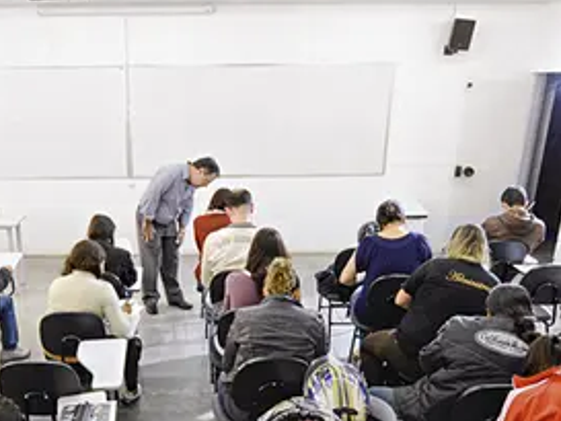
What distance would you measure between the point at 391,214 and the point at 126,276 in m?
2.27

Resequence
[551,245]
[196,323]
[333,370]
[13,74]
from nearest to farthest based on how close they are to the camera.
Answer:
[333,370] → [196,323] → [13,74] → [551,245]

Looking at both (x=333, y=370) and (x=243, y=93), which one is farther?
(x=243, y=93)

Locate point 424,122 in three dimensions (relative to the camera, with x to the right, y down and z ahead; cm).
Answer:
(176, -105, 903)

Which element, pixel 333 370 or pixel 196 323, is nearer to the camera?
pixel 333 370

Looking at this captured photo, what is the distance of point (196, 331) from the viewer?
5.92 meters

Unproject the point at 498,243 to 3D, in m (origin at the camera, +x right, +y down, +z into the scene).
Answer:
(1.87, 0.34, 6.10)

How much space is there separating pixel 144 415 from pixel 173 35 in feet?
17.5

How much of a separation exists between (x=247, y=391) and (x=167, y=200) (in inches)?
131

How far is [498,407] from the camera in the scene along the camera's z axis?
3029 millimetres

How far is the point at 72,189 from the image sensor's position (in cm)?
834

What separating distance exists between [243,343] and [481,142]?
261 inches

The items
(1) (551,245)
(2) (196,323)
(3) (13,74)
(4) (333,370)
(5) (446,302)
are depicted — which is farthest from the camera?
(1) (551,245)

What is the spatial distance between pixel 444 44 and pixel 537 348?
21.9 feet

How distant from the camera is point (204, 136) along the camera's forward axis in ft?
27.8

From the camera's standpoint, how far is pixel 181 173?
6243 millimetres

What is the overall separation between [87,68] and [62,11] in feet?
2.27

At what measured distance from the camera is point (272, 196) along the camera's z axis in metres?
8.77

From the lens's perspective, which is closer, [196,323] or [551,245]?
[196,323]

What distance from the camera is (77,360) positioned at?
370 cm

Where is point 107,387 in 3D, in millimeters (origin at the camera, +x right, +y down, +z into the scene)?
(-891, 905, 3127)

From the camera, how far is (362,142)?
8.88 metres

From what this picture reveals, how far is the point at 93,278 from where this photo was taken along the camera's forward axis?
401 cm
